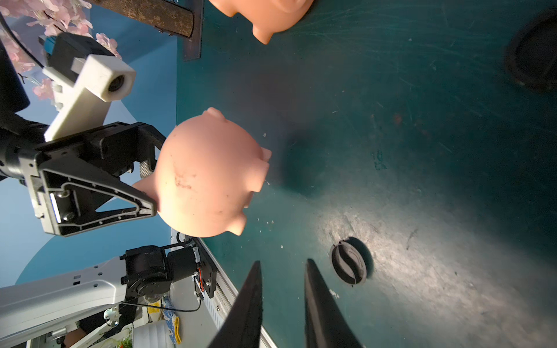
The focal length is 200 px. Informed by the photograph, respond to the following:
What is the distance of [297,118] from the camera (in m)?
0.23

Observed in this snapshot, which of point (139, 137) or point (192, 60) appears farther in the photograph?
point (192, 60)

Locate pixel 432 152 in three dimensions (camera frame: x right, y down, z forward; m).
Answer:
(0.104, -0.006, 0.132)

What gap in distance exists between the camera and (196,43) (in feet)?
1.53

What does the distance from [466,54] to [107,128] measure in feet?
1.02

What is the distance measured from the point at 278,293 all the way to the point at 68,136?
0.28 metres

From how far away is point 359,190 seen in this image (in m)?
0.17

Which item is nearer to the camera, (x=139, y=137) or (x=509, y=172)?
(x=509, y=172)

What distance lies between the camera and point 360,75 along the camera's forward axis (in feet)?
0.55

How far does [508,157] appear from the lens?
107 mm

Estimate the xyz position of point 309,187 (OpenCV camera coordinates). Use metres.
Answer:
(0.034, 0.025, 0.214)

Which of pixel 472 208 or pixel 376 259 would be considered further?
pixel 376 259

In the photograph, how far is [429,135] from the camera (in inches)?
5.23

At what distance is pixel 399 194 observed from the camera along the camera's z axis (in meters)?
0.15

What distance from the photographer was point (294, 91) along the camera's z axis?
0.23 m

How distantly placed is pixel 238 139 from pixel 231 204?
54 mm

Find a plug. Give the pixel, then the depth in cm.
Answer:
(350, 261), 17.6 cm

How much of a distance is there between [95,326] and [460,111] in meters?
1.47
